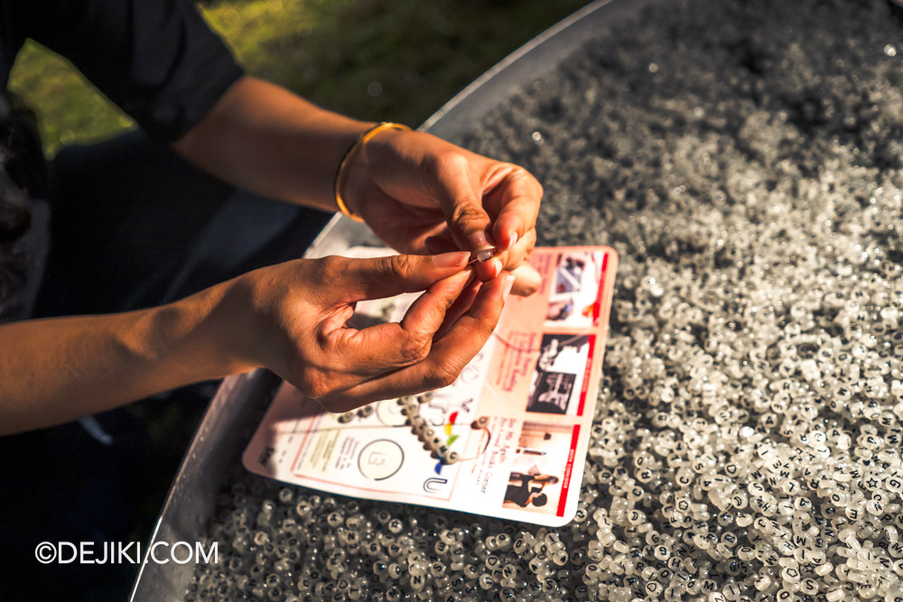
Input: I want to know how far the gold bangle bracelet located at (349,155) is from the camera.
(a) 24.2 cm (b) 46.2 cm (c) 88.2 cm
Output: b
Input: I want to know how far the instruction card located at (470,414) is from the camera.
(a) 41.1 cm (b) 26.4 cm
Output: a
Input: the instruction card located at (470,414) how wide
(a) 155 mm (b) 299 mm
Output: a
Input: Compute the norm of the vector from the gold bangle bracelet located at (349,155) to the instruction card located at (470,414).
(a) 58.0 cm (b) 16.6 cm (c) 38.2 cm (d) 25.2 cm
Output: b
